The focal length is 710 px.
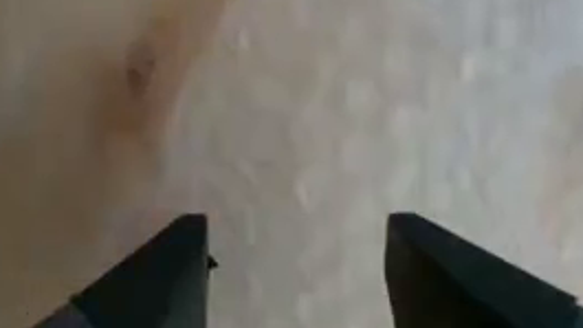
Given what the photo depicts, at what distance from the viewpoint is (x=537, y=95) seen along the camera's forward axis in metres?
0.160

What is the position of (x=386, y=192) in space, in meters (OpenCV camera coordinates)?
(0.017, 0.005, 0.138)

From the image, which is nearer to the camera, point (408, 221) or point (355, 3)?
point (408, 221)

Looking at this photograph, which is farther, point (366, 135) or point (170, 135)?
point (366, 135)

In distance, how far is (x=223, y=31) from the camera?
11.4cm

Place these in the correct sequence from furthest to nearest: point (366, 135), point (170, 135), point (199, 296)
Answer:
point (366, 135) > point (170, 135) > point (199, 296)

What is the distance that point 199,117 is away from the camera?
114 millimetres

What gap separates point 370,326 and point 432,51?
0.054 metres

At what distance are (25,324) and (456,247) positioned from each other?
62 mm

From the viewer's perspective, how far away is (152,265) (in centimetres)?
8.2

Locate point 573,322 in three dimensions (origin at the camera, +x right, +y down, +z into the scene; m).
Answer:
(0.027, 0.015, 0.072)

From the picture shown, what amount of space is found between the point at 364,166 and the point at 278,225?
21mm

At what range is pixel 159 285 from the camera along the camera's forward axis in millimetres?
77

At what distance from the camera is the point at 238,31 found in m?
0.116

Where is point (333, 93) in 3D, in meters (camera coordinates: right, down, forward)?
(0.007, -0.013, 0.128)

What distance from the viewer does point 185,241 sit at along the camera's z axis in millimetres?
91

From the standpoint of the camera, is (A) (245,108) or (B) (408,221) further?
(A) (245,108)

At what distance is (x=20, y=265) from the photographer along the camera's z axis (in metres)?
0.101

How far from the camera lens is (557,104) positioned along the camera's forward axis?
164mm

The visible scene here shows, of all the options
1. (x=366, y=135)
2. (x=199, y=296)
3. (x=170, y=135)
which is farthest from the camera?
(x=366, y=135)

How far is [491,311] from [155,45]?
0.063 m

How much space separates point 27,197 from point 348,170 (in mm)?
58
